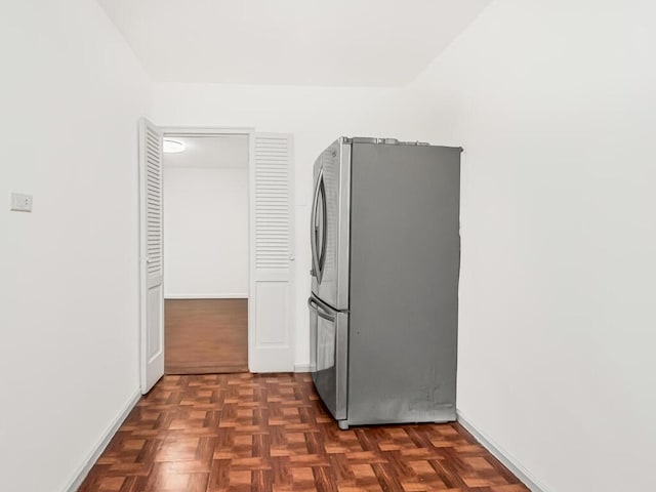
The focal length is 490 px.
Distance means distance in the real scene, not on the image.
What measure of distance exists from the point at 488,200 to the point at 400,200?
0.53 meters

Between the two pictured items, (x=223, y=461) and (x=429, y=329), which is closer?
(x=223, y=461)

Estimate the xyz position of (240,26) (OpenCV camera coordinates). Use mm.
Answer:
(-530, -1330, 2936)

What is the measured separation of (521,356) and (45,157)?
2.28 metres

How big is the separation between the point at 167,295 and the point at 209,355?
4646 mm

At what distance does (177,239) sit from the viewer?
897 centimetres

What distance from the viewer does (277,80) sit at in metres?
4.00

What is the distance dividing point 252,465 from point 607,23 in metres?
2.47

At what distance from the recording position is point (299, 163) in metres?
4.18

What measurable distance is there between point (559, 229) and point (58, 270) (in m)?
2.13

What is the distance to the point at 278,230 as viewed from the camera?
4.14 meters

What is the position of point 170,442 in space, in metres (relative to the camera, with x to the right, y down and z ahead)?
(-0.88, 1.10, 2.72)

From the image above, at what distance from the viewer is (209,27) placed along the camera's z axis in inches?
116

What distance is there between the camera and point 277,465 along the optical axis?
2.45m

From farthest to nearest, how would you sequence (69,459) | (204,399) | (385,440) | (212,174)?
(212,174) > (204,399) > (385,440) > (69,459)

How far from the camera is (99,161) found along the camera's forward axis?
2.64 m

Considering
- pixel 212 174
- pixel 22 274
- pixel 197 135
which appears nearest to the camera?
pixel 22 274

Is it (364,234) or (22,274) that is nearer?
(22,274)

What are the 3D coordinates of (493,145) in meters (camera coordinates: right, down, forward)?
(0.90, -0.55, 2.63)

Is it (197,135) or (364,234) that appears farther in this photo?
(197,135)

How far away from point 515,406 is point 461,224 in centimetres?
113

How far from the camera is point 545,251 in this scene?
2129 millimetres

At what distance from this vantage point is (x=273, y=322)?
415cm
